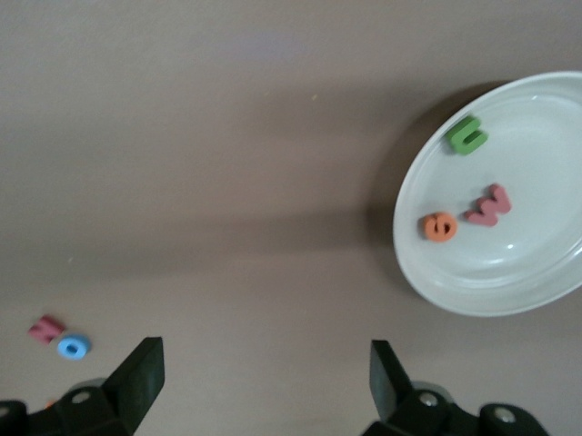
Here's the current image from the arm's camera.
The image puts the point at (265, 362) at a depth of 35.5 centimetres.
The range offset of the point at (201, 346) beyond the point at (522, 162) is 7.4 centimetres.
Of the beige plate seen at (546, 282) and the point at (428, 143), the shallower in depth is the point at (428, 143).
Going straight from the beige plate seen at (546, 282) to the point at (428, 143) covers 18.2 centimetres.
